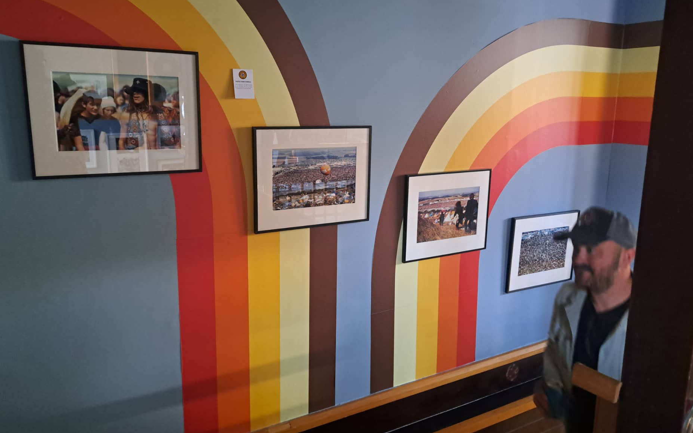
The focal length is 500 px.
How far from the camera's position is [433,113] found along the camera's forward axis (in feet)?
8.29

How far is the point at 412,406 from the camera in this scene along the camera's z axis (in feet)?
8.99

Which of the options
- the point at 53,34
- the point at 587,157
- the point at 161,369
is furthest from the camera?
the point at 587,157

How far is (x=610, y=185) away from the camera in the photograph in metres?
3.31

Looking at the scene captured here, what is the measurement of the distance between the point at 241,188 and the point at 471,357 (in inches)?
69.4

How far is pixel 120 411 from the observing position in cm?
201

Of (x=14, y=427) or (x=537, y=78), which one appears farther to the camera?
(x=537, y=78)

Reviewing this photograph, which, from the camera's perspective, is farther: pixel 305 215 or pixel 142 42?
pixel 305 215

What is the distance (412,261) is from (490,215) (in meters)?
0.59

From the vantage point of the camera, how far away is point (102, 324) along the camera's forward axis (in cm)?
193

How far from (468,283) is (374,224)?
0.77 meters

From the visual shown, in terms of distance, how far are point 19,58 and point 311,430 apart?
1.99 m

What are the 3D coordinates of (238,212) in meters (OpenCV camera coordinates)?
(-0.46, -0.02, 2.12)

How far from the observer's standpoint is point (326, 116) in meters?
2.25

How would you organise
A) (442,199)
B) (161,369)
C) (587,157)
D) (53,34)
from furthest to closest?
(587,157) > (442,199) > (161,369) > (53,34)

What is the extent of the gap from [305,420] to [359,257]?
2.77 feet

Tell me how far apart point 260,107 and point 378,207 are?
0.76m

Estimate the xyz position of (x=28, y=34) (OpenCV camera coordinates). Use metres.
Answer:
(-1.06, -0.60, 1.66)

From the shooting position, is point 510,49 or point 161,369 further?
point 510,49

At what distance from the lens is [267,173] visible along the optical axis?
2133mm

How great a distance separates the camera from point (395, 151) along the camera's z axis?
2.45m

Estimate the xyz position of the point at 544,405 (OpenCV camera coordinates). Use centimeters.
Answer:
(51, 49, 128)

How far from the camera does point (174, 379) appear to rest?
211 centimetres
